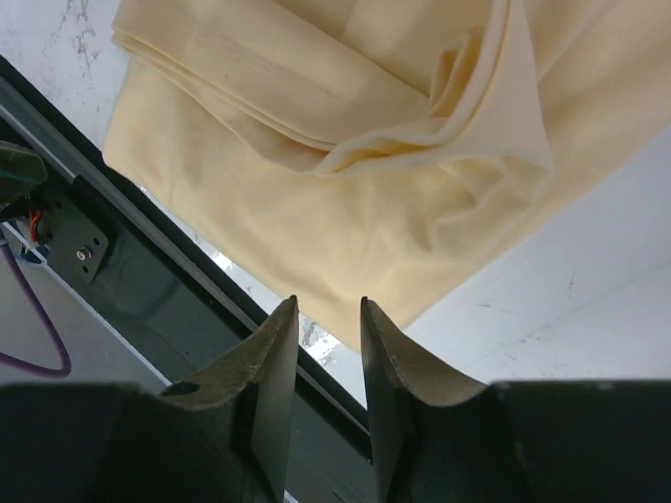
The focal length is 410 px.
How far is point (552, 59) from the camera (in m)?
0.151
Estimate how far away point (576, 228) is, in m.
0.181
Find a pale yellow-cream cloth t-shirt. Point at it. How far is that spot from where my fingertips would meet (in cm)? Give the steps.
Where the fingertips would meet: pixel (328, 309), depth ≈ 14.9 cm
Pale yellow-cream cloth t-shirt: pixel (360, 147), depth ≈ 13.1 cm
Forward = object depth − fingertip depth = 13.1 − 14.9 = -1.8 cm
Right of the fingertips ≈ 1.0 cm
Down from the fingertips ≈ -5.4 cm
Straight-line distance = √(forward² + right² + down²) = √((-1.8)² + 1.0² + (-5.4)²) = 5.8 cm
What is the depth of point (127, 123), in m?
0.223
